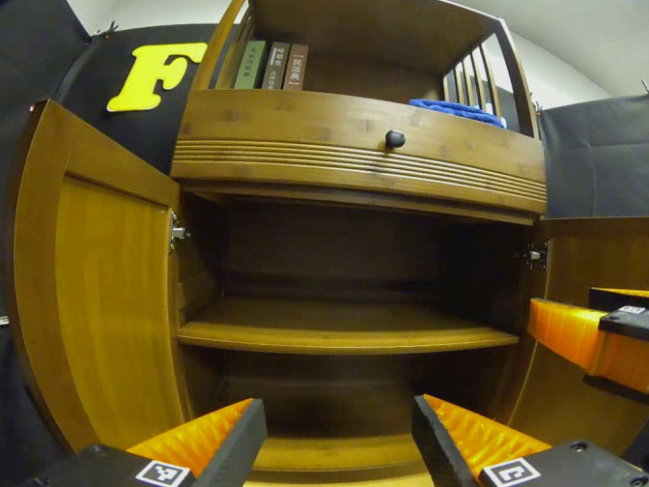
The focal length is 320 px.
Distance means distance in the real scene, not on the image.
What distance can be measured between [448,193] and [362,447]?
54.9 cm

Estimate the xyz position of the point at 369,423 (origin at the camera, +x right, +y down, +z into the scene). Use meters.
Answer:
(0.097, 0.454, 0.574)

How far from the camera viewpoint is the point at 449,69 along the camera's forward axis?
0.741 m

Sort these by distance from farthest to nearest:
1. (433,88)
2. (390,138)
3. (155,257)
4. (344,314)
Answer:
(433,88) > (344,314) > (390,138) > (155,257)

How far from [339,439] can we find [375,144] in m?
0.618

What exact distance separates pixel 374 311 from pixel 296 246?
10.69 inches

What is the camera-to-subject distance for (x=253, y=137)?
369 millimetres

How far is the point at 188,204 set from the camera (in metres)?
0.420

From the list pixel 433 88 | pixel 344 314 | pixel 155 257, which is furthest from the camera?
pixel 433 88

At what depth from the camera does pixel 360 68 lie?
0.786 meters

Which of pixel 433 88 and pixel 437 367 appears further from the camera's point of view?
pixel 433 88

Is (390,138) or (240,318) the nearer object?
(390,138)

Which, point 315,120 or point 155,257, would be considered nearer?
point 155,257

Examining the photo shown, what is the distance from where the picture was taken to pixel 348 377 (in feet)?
2.545

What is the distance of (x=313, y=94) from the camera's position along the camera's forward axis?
38.1 cm

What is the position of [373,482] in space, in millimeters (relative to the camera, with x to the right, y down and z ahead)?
(90, 530, 426)

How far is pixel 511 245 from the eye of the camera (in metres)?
0.479

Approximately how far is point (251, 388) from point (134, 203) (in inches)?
26.93

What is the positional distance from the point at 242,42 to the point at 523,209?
0.689 meters

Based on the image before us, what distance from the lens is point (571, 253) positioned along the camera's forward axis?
331 millimetres

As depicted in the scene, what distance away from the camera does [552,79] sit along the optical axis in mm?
1109

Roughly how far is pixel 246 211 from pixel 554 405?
2.576 feet

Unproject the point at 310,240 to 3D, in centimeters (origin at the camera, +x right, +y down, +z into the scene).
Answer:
(-3.5, -1.0, 76.5)
